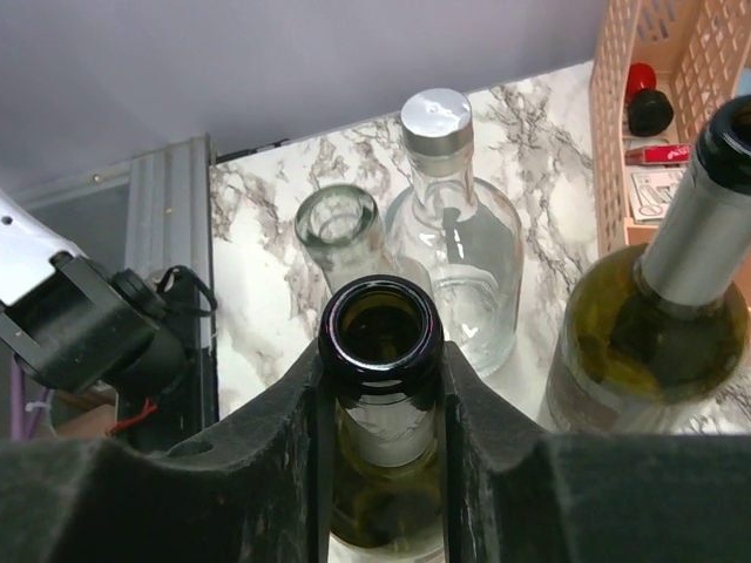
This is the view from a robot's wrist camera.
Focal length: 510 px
If a lamp at the camera lit two equally pale objects, which would get more light, the wine bottle at pixel <379, 340> or the silver cap at pixel <435, 116>? -> the wine bottle
With two side-by-side cameras at this spot, which would have the smaller pixel offset between views: the wine bottle at pixel <379, 340> or the silver cap at pixel <435, 116>? -> the silver cap
